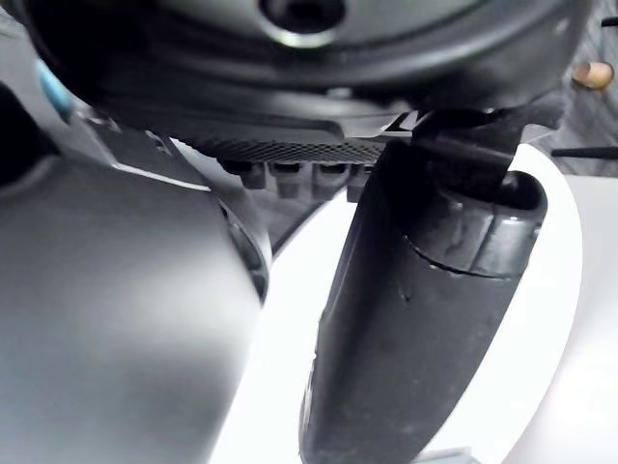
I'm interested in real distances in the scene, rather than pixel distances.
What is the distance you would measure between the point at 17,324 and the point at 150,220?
0.137ft

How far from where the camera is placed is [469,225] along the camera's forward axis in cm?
4.6

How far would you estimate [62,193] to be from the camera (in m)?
0.080

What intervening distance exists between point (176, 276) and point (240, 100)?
7.2cm

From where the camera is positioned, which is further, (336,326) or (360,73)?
(336,326)

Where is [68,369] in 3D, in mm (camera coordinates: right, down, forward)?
(-65, 31, 75)

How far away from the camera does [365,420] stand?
0.067 metres

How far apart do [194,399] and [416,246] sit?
0.100 meters

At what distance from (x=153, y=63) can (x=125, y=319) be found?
74 mm

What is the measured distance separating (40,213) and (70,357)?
0.128 feet

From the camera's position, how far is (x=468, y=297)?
50 millimetres

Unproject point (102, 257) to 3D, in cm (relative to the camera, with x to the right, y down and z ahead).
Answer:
(-6.4, 0.3, 8.5)

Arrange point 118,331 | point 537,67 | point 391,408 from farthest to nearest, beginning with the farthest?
point 118,331 > point 391,408 > point 537,67

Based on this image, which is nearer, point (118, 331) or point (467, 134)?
point (467, 134)

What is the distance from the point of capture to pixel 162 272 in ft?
0.320

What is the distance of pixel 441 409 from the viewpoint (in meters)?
0.062

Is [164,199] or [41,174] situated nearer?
[41,174]

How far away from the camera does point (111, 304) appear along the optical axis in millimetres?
86

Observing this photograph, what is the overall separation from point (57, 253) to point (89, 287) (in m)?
0.012

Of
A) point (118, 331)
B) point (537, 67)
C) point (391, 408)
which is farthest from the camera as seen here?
point (118, 331)

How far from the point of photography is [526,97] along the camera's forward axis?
0.045 metres

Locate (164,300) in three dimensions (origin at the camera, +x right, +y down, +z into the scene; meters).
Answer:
(-0.052, 0.017, 0.097)

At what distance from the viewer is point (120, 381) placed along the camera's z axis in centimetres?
6.6
